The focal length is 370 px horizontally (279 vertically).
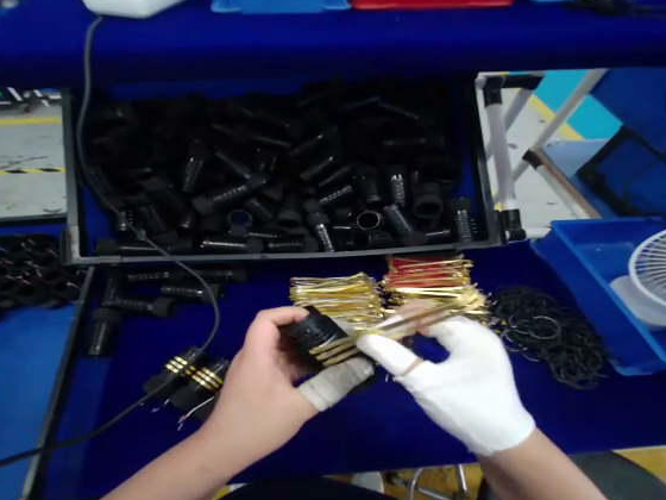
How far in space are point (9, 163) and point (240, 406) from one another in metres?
3.11

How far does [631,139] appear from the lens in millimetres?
728

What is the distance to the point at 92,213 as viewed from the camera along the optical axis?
1.700 ft

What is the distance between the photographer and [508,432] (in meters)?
0.23

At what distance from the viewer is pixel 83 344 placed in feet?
1.66

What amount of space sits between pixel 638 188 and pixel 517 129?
2395 millimetres

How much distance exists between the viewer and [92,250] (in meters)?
0.51

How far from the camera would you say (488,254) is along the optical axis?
0.76 metres

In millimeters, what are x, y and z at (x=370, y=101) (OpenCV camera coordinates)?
(53, -295, 576)

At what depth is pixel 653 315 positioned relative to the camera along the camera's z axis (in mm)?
587

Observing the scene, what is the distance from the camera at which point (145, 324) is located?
540mm

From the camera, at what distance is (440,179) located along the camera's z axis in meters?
0.61

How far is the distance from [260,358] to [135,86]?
56.7cm

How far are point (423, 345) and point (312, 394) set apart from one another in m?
0.09

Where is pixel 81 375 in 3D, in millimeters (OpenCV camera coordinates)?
(-365, 240, 496)

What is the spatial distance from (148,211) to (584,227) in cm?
67.5

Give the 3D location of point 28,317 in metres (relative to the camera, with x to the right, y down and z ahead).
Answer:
(-0.609, 0.180, 0.680)

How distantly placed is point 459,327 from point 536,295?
0.43m
